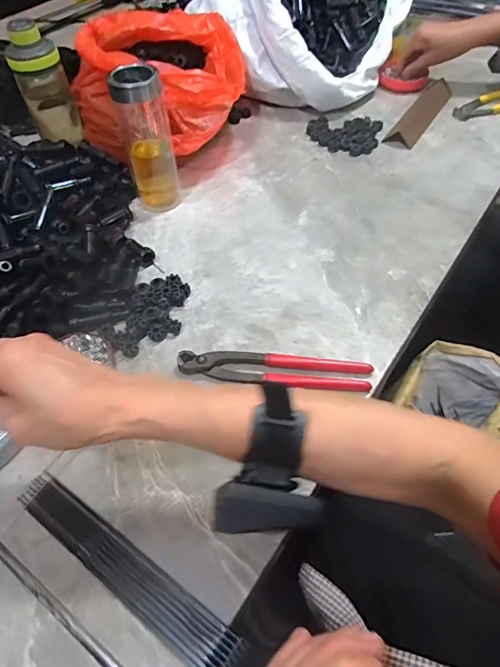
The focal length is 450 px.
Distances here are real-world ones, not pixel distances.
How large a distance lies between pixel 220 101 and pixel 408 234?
0.32 meters

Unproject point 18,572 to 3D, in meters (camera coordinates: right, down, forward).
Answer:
(-0.191, 0.198, 0.368)

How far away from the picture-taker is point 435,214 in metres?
0.62

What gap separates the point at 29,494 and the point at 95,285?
23.6cm

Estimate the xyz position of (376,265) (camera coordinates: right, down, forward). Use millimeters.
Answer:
(161, -87, 567)

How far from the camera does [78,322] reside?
49.6 cm

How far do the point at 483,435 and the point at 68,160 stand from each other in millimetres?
638

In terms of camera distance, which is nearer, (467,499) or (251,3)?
(467,499)

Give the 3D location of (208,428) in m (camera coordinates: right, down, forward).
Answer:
(-0.027, 0.061, 0.286)

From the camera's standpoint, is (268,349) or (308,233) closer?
(268,349)

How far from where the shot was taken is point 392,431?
0.28m

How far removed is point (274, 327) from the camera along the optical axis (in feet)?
1.69

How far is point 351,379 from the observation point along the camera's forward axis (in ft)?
1.51

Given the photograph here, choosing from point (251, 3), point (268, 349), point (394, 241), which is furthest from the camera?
point (251, 3)

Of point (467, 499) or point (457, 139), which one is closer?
point (467, 499)

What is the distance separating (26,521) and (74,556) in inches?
2.20

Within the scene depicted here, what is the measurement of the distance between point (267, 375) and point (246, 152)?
0.43 meters

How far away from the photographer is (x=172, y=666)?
326mm

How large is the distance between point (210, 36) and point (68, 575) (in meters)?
0.75

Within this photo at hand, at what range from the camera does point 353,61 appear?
810mm

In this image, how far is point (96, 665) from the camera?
33.0 cm

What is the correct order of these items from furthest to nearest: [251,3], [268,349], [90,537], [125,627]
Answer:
[251,3]
[268,349]
[90,537]
[125,627]

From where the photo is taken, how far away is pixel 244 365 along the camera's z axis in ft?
1.57
